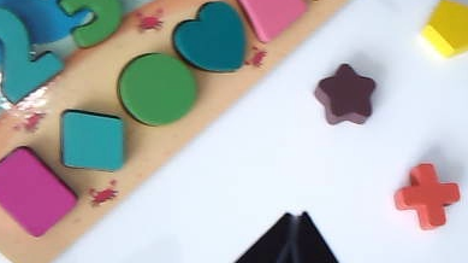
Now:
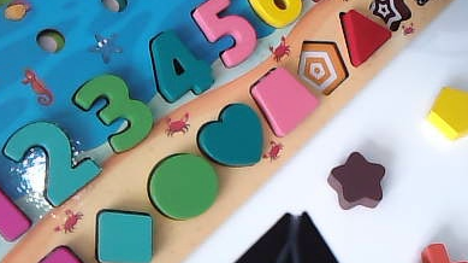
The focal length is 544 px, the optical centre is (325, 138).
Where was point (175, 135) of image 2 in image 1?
[147, 32]
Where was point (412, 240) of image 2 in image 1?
[400, 159]
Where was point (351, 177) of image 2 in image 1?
[340, 91]
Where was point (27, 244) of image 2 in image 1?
out of view
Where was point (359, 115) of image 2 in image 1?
[349, 24]
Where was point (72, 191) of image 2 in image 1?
[32, 87]
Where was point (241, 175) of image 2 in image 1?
[220, 82]
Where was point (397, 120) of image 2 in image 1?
[390, 32]
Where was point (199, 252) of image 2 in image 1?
[173, 161]
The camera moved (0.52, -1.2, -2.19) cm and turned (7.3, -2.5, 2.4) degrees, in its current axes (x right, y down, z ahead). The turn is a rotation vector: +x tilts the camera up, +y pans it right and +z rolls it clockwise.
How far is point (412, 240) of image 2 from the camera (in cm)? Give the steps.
Match in image 1: (400, 159)
Lens distortion: small
With the camera's turn undone = (400, 159) rotated by (-7.3, 2.5, -2.4) degrees = (428, 226)
Shift in x = 428 - 412 = 16 px
Pixels from centre = 428 - 325 = 103 px
Depth = (focal length × move right - pixels from centre × move ahead) / shift = (544 × 0.52 - 103 × (-2.19)) / 16 = (282.88 - (-225.57)) / 16 = 508.45 / 16 = 31.8 cm
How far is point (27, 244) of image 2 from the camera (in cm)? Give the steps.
Match in image 1: out of view, so can't triangulate
Estimated depth ≈ 26.7 cm
